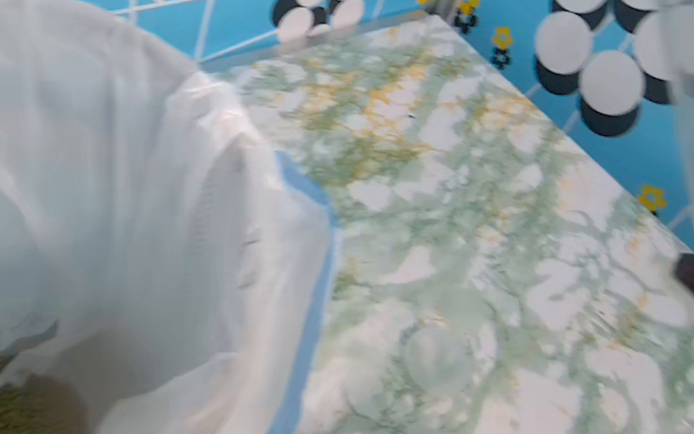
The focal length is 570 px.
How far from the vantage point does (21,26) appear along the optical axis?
0.249m

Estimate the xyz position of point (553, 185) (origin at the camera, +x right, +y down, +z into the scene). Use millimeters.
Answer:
(239, -38, 723)

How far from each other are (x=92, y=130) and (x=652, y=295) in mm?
600

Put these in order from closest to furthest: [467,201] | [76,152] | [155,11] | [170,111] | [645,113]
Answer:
[170,111]
[76,152]
[155,11]
[467,201]
[645,113]

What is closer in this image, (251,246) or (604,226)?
(251,246)

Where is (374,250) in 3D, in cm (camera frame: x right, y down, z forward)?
(2.4, 2.9, 57.8)

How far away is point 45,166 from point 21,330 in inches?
5.99

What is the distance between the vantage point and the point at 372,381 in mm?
495

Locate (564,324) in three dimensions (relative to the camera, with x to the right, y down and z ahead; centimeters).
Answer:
(20.5, 9.6, 59.9)

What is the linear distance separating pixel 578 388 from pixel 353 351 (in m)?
0.209

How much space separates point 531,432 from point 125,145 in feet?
1.342

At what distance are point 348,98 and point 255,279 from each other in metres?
0.532

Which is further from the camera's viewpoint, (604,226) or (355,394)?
(604,226)

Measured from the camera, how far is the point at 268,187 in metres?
0.237

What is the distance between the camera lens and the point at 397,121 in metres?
0.707

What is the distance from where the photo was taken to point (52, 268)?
1.194ft

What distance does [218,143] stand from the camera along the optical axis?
0.235 metres

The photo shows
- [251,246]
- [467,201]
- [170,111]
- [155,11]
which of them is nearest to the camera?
[251,246]

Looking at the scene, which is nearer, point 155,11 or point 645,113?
point 155,11

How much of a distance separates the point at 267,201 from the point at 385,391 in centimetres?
30.5

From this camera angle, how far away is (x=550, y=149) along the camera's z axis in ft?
2.507

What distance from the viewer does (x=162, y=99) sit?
0.251 m

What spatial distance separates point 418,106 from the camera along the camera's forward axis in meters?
0.734
